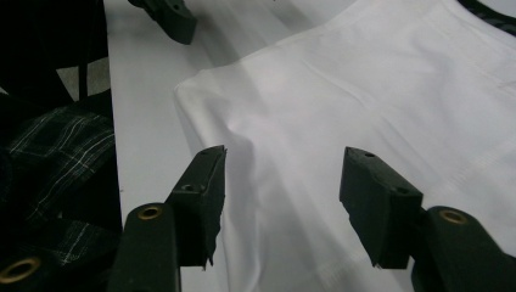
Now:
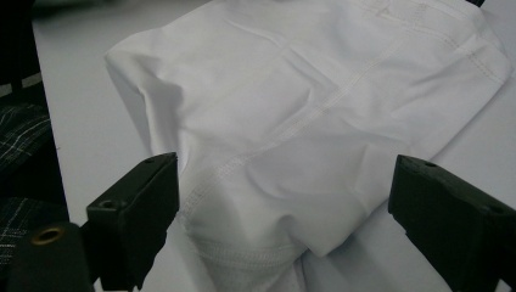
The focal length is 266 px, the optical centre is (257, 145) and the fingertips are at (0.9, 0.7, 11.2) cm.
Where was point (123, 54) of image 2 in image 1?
[193, 92]
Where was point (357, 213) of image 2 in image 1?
out of view
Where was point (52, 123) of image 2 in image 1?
[118, 158]
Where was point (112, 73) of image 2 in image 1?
[180, 110]
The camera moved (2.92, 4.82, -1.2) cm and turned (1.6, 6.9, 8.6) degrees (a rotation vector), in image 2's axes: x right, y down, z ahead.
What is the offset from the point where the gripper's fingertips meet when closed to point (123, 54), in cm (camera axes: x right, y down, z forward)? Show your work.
Same point in image 1: (193, 92)
Lens distortion: small
With the camera's turn undone = (193, 92) rotated by (-1.6, -6.9, -8.6) degrees = (151, 111)
Parallax in y = 111 - 54 = 57 px
Pixels from centre = 111 - 145 = -34 px
Depth = (focal length · move down - pixels from centre · move ahead) / parallax = (266 · 4.82 - (-34) · (-1.2)) / 57 = (1282.12 - 40.8) / 57 = 1241.32 / 57 = 21.8 cm
Right of the camera ≈ -11.1 cm
Down from the camera ≈ -7.6 cm
From the fingertips = (right, down, depth) - fingertips = (-11.1, -7.6, 21.8) - (0.9, 0.7, 11.2) = (-12.0, -8.3, 10.6) cm
If I closed now, would that point be between the fingertips? no
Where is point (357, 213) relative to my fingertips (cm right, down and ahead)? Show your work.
Same point in image 1: out of view, so can't triangulate
Estimated depth ≈ 11.8 cm
Right of the camera = (x - centre x) · depth / focal length = (357 - 257) · 11.8 / 266 = 4.4 cm
Down from the camera = (y - centre y) · depth / focal length = (213 - 145) · 11.8 / 266 = 3.0 cm
From the fingertips = (right, down, depth) - fingertips = (4.4, 3.0, 11.8) - (0.9, 0.7, 11.2) = (3.5, 2.3, 0.6) cm
If I closed now, would that point be between the fingertips? no
